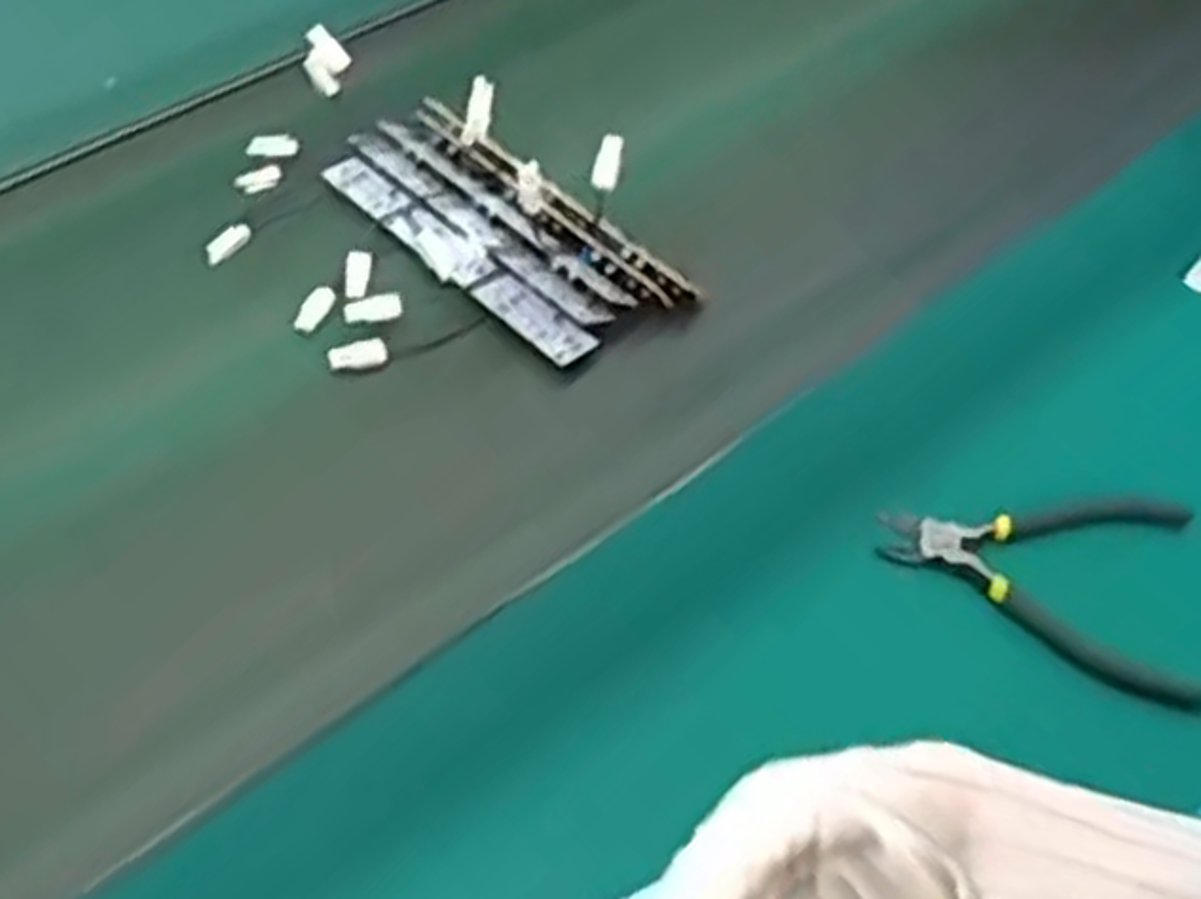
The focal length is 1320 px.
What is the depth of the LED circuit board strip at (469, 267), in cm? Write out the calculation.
Edge pixels: (347, 152), (594, 353)
Actual size ≈ 16.4 cm
Size in pixels = √((594 − 347)² + (353 − 152)²) = 318 px
Distance = focal length × actual size / size in pixels = 1320 × 16.4 / 318 = 68.1 cm
